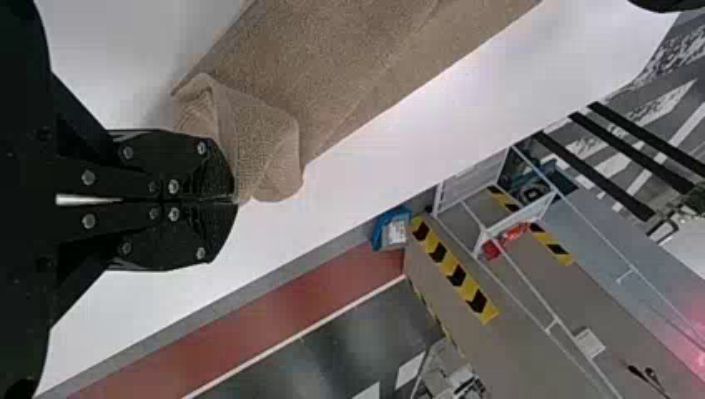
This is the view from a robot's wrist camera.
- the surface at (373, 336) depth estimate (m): 4.0
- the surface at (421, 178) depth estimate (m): 0.6
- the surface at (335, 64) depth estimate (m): 0.3
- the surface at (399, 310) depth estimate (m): 3.8
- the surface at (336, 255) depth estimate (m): 2.3
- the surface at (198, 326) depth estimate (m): 2.1
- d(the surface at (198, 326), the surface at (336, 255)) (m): 0.9
